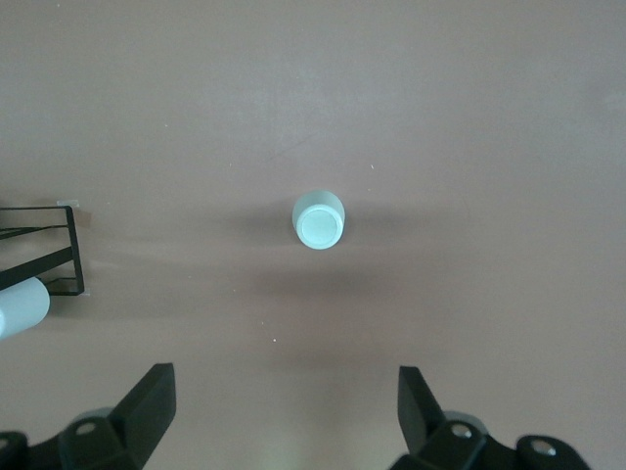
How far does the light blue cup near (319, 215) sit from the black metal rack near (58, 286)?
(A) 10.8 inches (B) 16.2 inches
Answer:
(B)
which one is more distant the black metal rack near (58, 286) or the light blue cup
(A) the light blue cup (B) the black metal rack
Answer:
(B)
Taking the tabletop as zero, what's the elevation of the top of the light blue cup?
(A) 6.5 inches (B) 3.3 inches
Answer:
(B)
